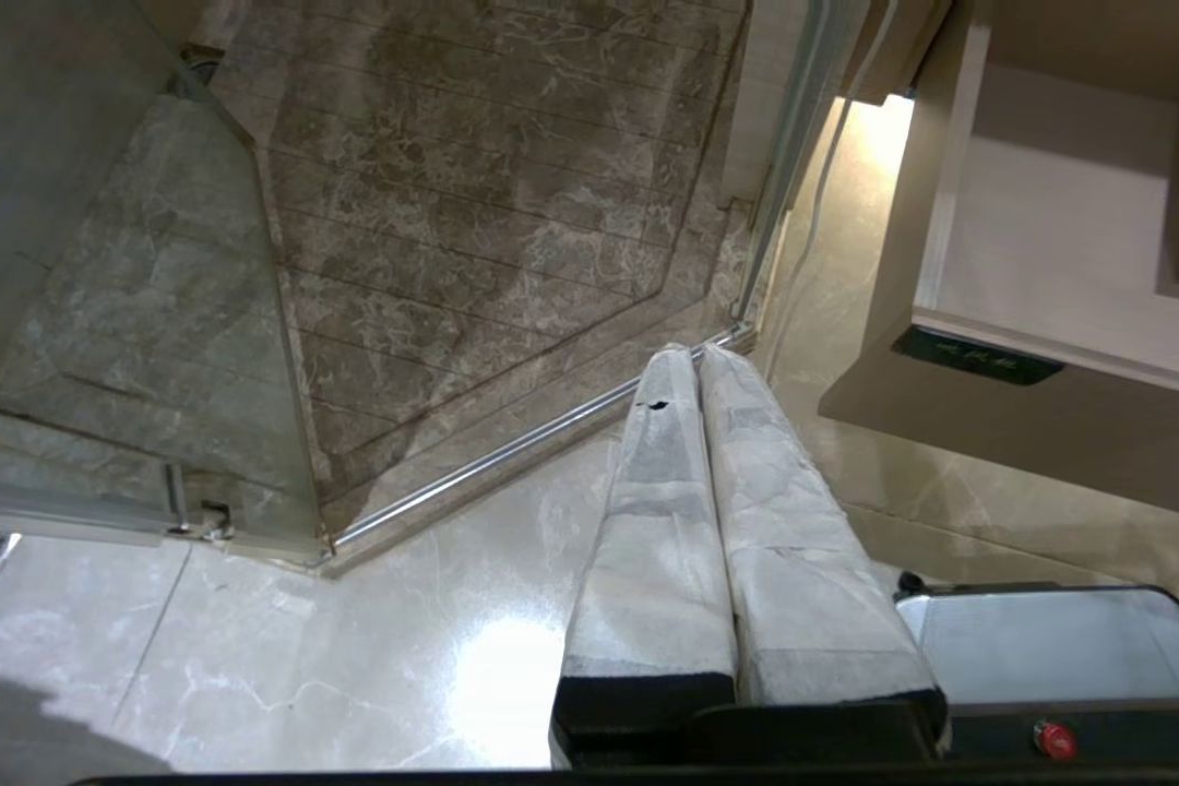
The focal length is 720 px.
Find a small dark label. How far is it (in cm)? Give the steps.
Pixel: (976, 356)
Edges: (898, 338), (1050, 377)
Span in the image = √((1050 − 898)² + (377 − 338)²) = 157 px
Physical span ≈ 10.1 cm
Distance from the camera = focal length × physical span / span in the image = 720 × 10.1 / 157 = 46.3 cm
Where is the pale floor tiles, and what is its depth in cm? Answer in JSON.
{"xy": [261, 656], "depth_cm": 77.9}
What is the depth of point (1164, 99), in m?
0.692
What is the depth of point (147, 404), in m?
0.547
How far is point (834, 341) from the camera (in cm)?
89.3
